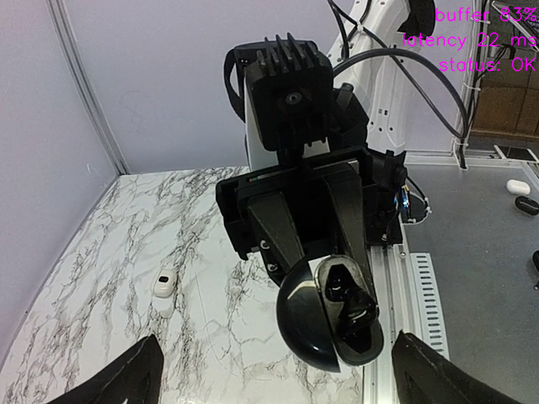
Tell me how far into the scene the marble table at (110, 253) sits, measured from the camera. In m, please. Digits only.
0.567
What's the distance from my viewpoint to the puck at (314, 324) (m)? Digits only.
0.092
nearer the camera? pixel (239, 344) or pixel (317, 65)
pixel (317, 65)
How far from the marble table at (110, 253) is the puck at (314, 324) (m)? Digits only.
0.616
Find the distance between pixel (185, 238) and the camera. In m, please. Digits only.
0.567
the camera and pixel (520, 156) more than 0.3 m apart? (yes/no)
Yes.
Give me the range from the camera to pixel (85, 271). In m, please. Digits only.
0.536
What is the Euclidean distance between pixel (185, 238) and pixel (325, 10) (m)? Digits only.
0.564
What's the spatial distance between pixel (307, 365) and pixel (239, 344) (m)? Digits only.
0.105
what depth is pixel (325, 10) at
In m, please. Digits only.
0.493
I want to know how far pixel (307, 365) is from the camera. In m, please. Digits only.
0.351
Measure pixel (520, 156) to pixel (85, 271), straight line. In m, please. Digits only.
1.177
